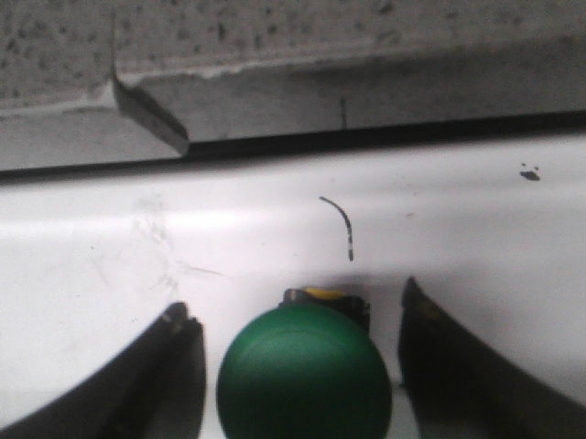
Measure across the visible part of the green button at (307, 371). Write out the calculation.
Actual span ~ 3.7 cm
Endpoints: (220, 371), (385, 371)
Span in pixels = 385 - 220 = 165 px
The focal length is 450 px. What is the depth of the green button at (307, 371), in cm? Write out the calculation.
Depth = focal length * actual span / span in pixels = 450 * 3.7 / 165 = 10.1 cm
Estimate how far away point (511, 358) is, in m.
0.16
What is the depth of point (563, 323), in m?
0.16
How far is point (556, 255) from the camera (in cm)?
16.7
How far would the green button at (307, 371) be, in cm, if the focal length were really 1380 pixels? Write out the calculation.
Depth = focal length * actual span / span in pixels = 1380 * 3.7 / 165 = 30.9 cm
